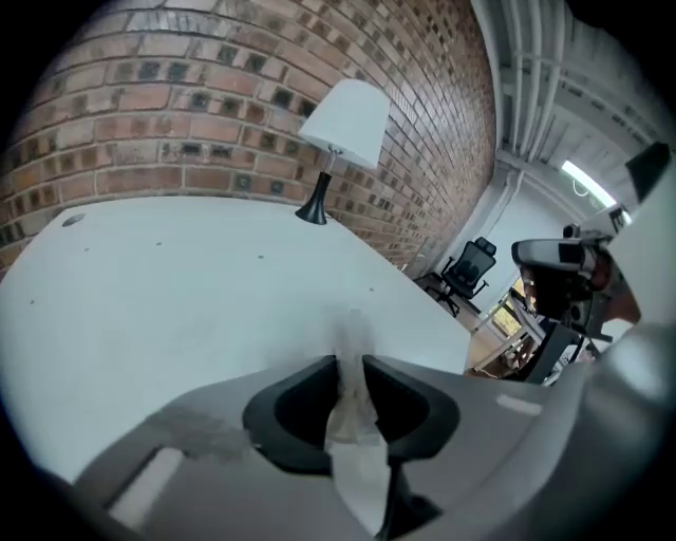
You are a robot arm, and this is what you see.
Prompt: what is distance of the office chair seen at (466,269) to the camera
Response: 200.0 centimetres

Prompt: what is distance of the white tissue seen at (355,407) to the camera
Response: 9.4 centimetres

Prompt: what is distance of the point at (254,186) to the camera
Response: 38.1 centimetres

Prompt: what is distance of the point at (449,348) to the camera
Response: 22.5 centimetres

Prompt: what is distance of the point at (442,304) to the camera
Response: 216.3 centimetres

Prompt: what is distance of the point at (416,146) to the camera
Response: 62.6 centimetres

